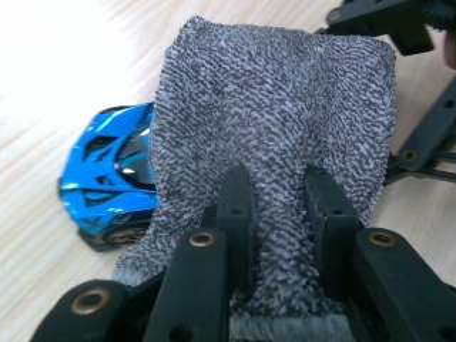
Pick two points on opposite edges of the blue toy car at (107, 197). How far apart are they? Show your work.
Physical span ≈ 6.9 cm
Endpoints: (104, 110), (109, 248)
Apparent span = √((109 − 104)² + (248 − 110)²) = 138 px
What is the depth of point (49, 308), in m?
0.14
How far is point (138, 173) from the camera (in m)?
0.14
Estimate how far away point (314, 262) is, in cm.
8.4
